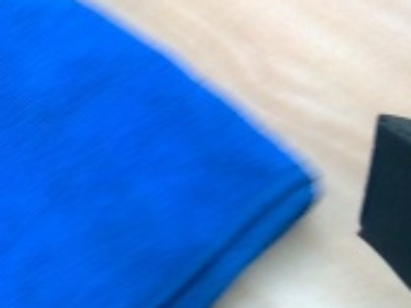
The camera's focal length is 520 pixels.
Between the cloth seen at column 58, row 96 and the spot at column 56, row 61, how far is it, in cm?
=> 1.6 centimetres
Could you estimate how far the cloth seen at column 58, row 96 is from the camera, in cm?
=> 18.8 centimetres
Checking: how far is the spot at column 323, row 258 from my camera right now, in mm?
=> 179 millimetres
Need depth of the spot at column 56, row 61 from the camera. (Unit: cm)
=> 19.3 centimetres
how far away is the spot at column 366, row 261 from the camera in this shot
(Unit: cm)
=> 18.0 centimetres
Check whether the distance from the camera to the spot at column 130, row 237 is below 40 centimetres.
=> Yes
